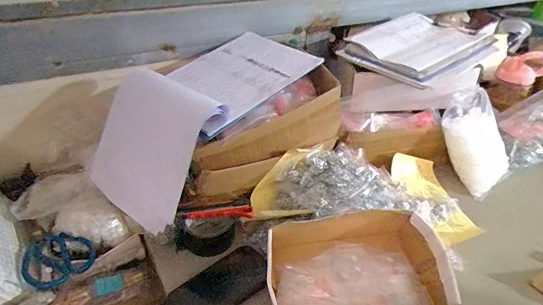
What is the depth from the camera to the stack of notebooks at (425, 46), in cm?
85.1
